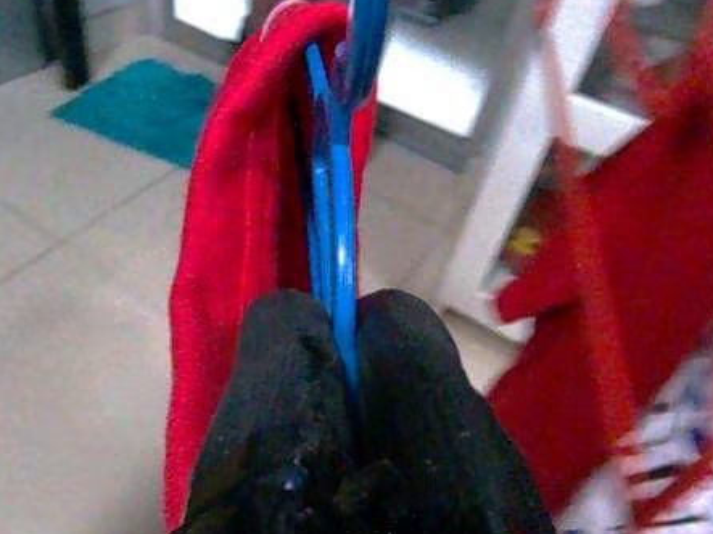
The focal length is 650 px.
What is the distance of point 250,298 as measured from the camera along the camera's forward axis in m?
0.131

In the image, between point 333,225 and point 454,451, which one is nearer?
point 454,451

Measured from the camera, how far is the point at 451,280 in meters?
1.085

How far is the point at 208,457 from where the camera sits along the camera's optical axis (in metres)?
0.067

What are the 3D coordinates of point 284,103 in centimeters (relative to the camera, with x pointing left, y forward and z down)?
(1.5, 13.4, -3.4)

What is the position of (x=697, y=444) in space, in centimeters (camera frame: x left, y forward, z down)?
(-14.7, 29.5, 7.7)

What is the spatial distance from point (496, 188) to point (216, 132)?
2.811 ft

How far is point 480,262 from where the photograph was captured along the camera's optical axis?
1.036 m

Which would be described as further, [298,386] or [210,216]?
[210,216]

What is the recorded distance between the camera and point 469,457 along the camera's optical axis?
65mm

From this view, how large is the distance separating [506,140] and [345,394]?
2.849ft

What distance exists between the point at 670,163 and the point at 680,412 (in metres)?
0.116

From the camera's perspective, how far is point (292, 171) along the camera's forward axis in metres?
0.138

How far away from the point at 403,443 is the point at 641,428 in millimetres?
282

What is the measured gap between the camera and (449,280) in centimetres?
108.7

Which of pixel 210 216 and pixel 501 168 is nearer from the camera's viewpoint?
pixel 210 216

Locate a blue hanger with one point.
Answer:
(337, 193)

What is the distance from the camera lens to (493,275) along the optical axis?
3.516 ft
